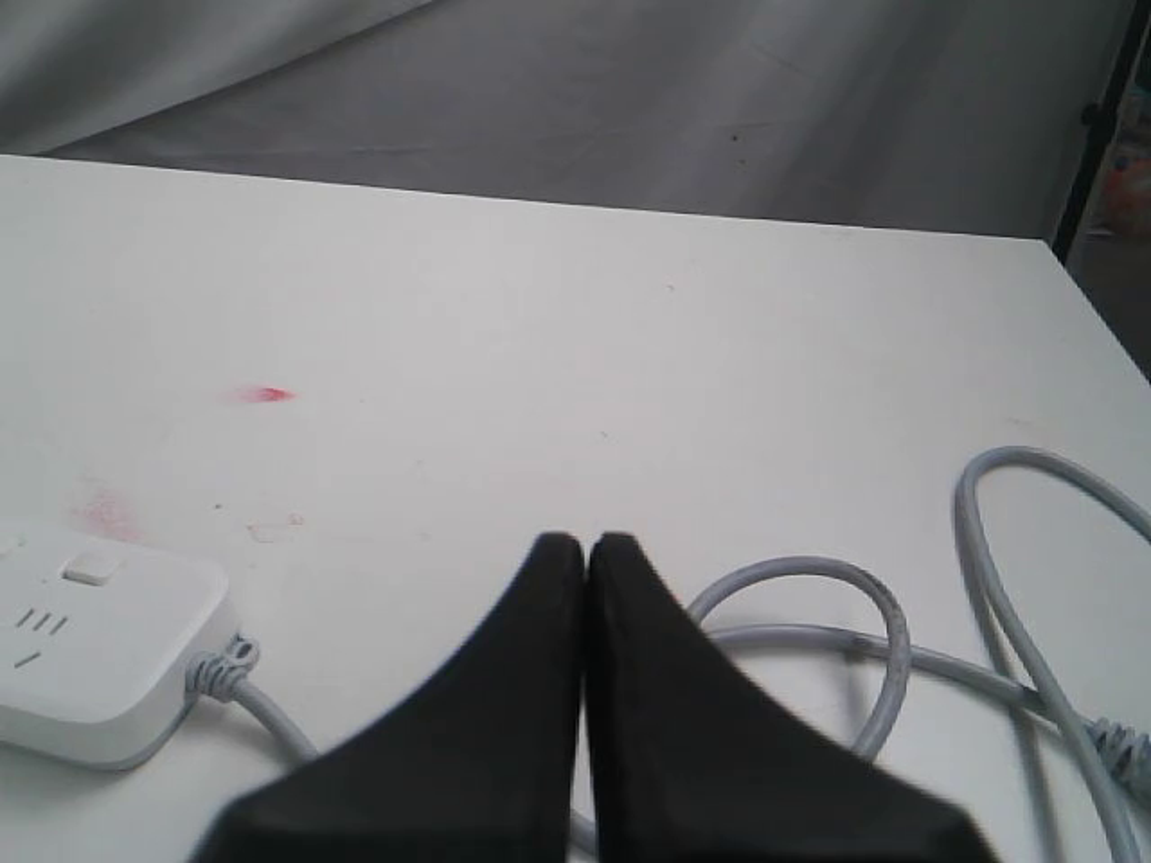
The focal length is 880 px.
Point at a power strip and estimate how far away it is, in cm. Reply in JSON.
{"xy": [105, 619], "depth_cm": 29.4}
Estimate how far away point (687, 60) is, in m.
1.165
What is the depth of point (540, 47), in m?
1.165
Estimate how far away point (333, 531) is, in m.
0.381
